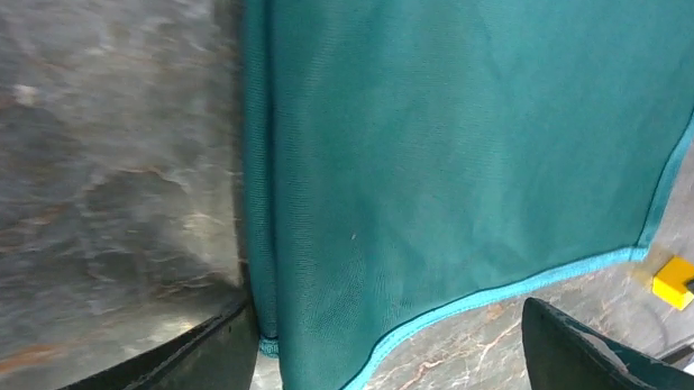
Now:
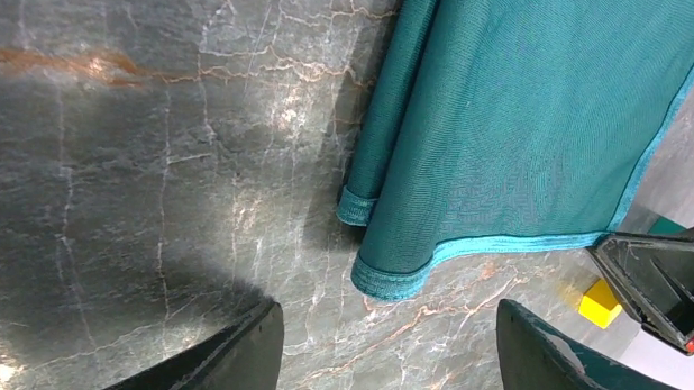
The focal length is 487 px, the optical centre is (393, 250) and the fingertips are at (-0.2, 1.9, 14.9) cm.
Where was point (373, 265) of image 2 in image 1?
out of view
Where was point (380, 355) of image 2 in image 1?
out of view
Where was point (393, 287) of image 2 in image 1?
out of view
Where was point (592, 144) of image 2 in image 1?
[585, 169]
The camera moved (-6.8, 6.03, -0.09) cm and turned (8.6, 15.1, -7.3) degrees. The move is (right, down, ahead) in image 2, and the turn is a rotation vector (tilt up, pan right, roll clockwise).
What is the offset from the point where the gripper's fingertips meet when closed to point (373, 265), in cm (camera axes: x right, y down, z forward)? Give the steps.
Same point in image 1: out of view, so can't triangulate
Depth by eye: about 14.2 cm
Right of the camera = (x - centre x) * depth / focal length = (373 - 393) * 14.2 / 487 = -0.6 cm
Down from the camera = (y - centre y) * depth / focal length = (265 - 250) * 14.2 / 487 = 0.4 cm
From the fingertips = (right, down, depth) - fingertips = (-0.6, 0.4, 14.2) - (-0.2, 1.9, 14.9) = (-0.4, -1.5, -0.7) cm
Would the fingertips close on that exact spot? maybe
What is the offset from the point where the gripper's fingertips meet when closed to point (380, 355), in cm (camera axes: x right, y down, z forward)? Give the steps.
Same point in image 1: out of view, so can't triangulate
Depth by eye: about 21.4 cm
Right of the camera = (x - centre x) * depth / focal length = (380 - 393) * 21.4 / 487 = -0.6 cm
Down from the camera = (y - centre y) * depth / focal length = (355 - 250) * 21.4 / 487 = 4.6 cm
From the fingertips = (right, down, depth) - fingertips = (-0.6, 4.6, 21.4) - (-0.2, 1.9, 14.9) = (-0.4, 2.7, 6.5) cm
Would the fingertips close on that exact spot? no
